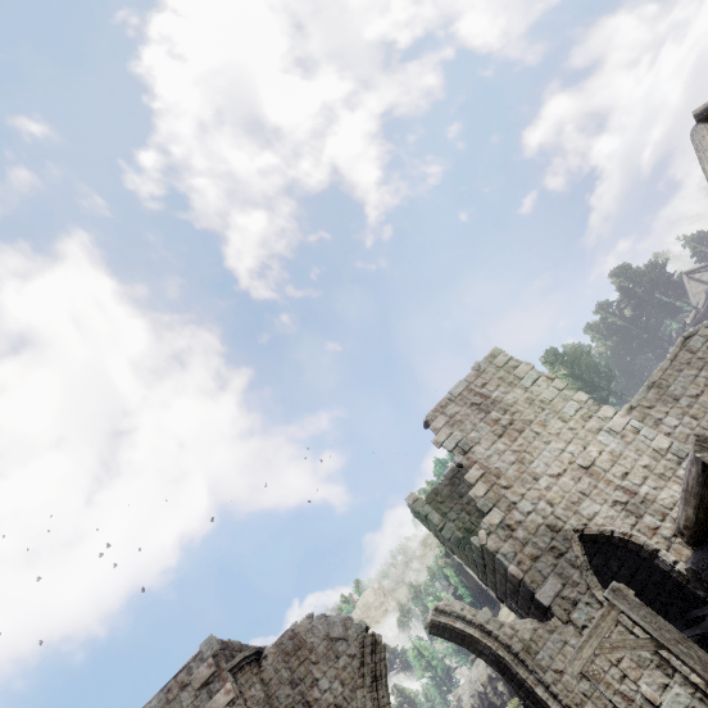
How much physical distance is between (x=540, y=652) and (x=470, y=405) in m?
7.07

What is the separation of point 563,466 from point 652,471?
7.49ft

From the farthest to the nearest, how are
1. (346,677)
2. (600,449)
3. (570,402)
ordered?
(570,402)
(600,449)
(346,677)

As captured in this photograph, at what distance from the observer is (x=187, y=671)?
36.7 feet

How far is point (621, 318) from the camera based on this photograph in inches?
2394

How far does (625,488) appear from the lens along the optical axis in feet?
36.9

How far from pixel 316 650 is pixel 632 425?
36.8 feet

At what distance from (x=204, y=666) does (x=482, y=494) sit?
354 inches

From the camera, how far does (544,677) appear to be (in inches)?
359

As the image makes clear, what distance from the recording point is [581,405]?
13.1 meters

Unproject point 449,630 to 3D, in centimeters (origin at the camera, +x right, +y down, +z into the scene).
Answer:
(251, 716, 1049)

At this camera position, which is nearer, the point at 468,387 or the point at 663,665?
the point at 663,665

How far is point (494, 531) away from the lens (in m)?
11.5

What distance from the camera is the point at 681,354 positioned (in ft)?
47.3

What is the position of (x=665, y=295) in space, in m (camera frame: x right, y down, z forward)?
(44.71, -8.30, 57.24)

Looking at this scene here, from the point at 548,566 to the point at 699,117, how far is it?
35.7 ft

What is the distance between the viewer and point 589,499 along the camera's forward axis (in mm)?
11336

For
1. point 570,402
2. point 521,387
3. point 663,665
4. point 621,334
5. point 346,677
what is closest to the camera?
point 663,665

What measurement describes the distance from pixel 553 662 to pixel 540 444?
18.4 feet

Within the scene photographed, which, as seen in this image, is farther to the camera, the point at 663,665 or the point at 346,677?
the point at 346,677

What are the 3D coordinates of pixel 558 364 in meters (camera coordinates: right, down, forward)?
(24.72, 1.35, 48.37)

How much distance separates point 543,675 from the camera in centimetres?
917

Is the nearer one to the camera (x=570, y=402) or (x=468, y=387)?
(x=570, y=402)
